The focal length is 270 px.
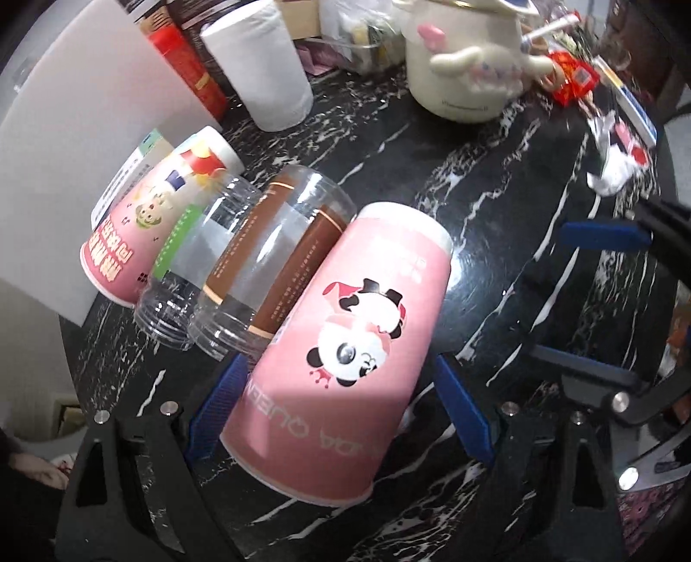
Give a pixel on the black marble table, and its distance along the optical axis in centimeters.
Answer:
(497, 182), 18.1 centimeters

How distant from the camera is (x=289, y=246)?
14.0 centimetres

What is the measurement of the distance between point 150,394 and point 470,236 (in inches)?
12.65

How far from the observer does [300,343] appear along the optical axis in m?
0.102

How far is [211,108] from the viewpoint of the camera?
0.240 meters

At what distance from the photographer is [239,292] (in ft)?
0.441

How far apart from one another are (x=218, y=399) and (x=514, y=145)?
28.4 centimetres

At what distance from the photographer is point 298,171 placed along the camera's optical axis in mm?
145

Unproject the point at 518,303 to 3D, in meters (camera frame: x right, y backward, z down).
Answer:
(0.124, -0.155, 0.019)

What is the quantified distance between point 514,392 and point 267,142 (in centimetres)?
30.9

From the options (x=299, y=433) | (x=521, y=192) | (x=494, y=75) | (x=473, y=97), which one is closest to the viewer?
(x=299, y=433)

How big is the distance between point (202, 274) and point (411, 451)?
0.610 feet

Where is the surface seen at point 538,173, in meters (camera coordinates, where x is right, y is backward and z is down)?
(0.176, -0.175, -0.092)

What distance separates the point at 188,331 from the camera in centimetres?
13.8

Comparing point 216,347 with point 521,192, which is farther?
point 521,192

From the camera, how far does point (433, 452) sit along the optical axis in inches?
5.57

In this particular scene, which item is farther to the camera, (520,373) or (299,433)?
(520,373)

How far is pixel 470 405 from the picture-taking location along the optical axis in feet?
0.255
